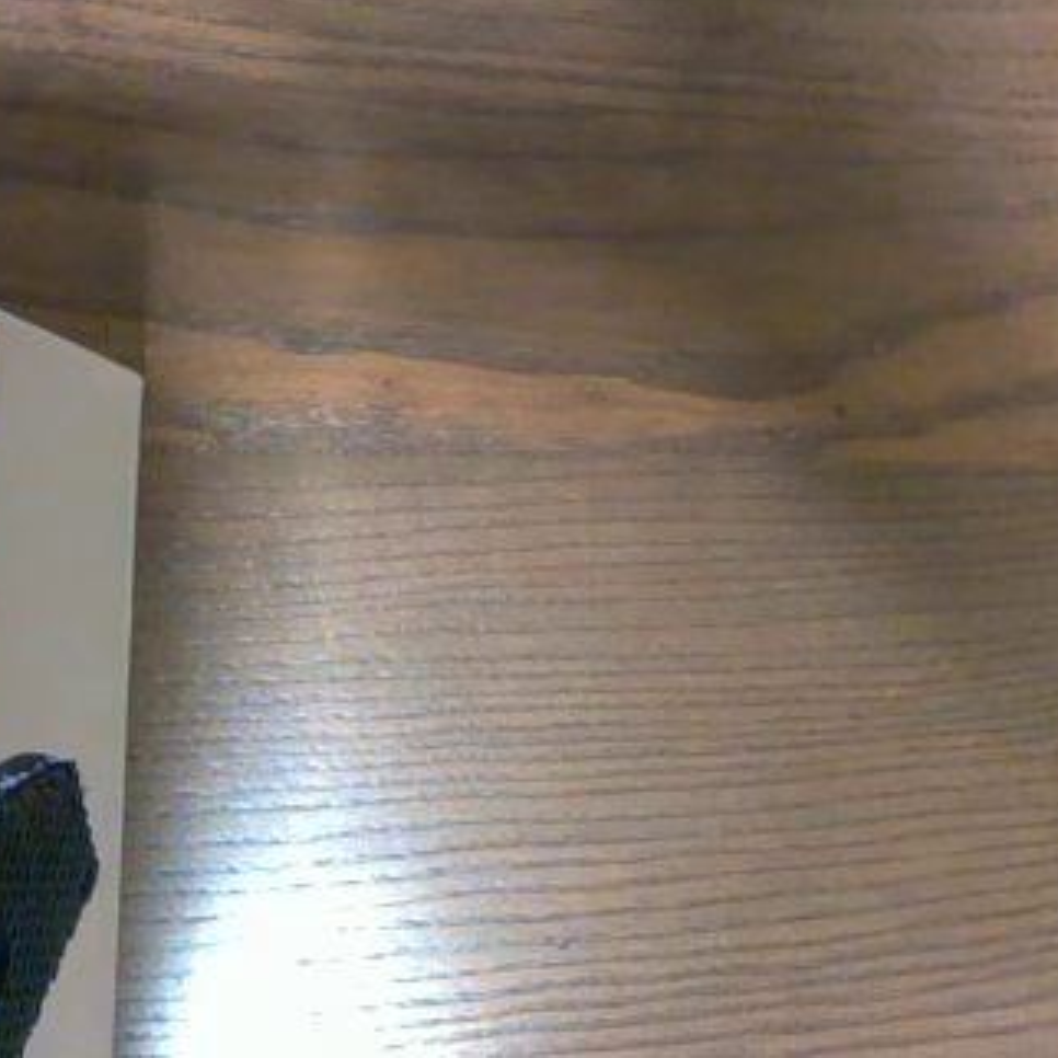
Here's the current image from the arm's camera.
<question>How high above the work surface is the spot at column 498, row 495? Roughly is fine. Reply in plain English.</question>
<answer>It's 0.00m up.</answer>
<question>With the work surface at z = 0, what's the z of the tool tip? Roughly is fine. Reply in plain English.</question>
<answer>The tips are 0.14m up.</answer>
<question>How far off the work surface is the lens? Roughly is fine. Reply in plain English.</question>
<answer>It's 0.23m up.</answer>
